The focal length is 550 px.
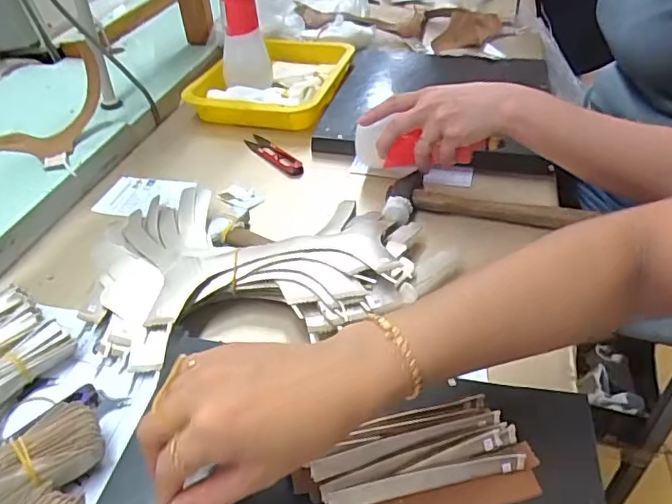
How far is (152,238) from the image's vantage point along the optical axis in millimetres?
532

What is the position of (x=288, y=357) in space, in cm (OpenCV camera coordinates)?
(-2.6, 5.7, 29.6)

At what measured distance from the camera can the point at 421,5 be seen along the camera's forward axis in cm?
116.9

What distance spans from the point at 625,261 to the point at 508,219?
0.821 ft

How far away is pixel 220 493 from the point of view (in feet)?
0.939

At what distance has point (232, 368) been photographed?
29.0 cm

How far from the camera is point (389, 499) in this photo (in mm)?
323

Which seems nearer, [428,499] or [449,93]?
[428,499]

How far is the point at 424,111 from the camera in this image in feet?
1.818

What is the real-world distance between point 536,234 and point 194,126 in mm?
473

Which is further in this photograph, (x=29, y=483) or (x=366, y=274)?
(x=366, y=274)

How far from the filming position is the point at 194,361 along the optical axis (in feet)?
1.054

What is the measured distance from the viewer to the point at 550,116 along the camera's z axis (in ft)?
1.793

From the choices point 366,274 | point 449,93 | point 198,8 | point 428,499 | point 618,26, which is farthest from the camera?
point 198,8

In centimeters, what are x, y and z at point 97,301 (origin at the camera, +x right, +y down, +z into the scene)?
(-20.5, 4.3, 47.2)

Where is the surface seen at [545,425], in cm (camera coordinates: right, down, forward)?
(14.1, 11.7, 36.9)

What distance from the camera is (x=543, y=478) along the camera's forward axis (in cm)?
34.0

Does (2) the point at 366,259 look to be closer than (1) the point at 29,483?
No

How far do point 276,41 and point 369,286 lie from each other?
22.51 inches

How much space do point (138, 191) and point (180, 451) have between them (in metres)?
0.433

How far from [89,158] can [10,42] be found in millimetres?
417

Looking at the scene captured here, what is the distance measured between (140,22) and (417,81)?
486mm

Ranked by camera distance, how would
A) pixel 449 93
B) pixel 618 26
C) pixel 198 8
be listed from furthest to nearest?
pixel 198 8 → pixel 618 26 → pixel 449 93
